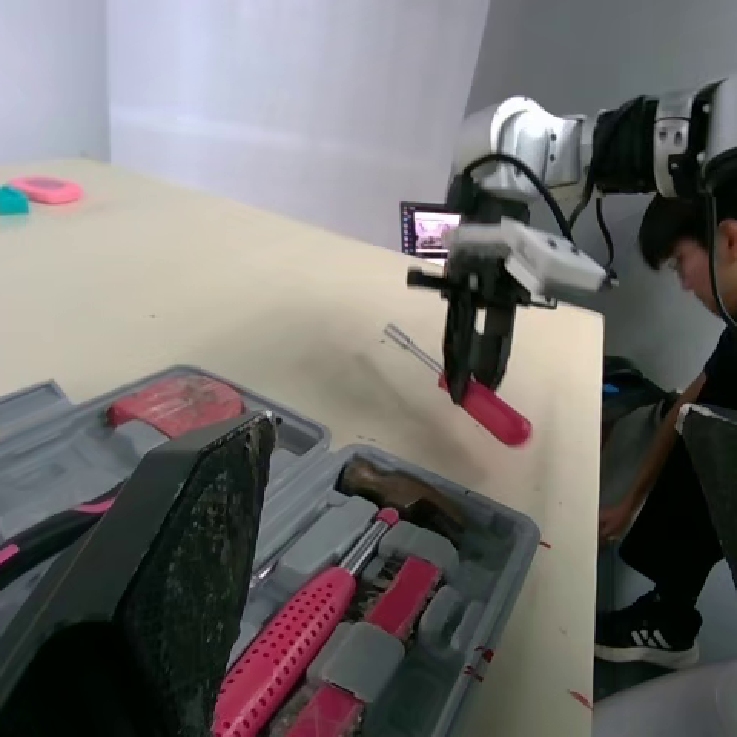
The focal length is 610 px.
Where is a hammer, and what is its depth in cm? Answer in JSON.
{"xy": [416, 499], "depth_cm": 30.6}
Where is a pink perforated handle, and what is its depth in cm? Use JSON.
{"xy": [266, 671], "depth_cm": 20.5}
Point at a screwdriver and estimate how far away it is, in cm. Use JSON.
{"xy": [505, 423], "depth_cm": 37.9}
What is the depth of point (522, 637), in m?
0.266
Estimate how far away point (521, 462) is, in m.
0.390
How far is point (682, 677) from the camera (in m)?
0.386
